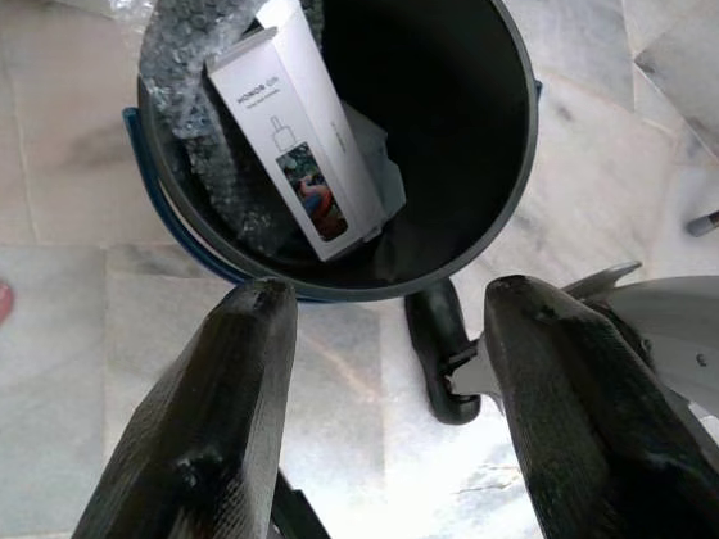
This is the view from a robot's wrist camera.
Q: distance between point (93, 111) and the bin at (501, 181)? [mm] 487
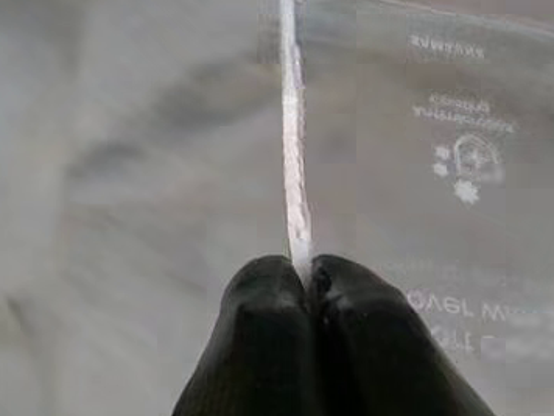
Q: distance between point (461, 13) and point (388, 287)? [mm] 99
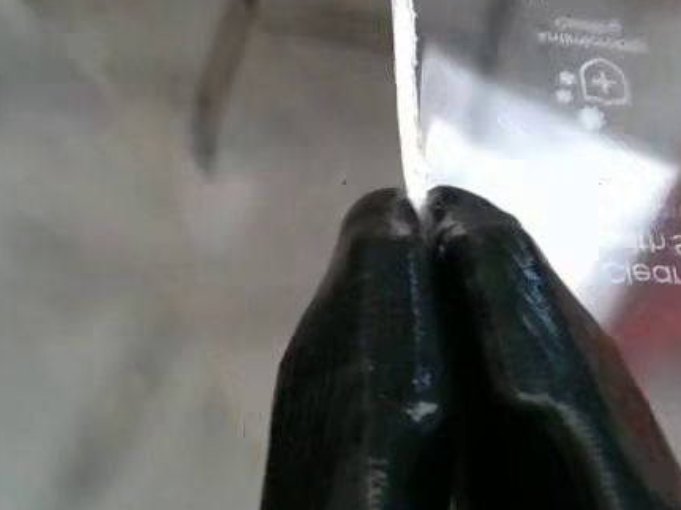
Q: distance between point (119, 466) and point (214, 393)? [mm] 156
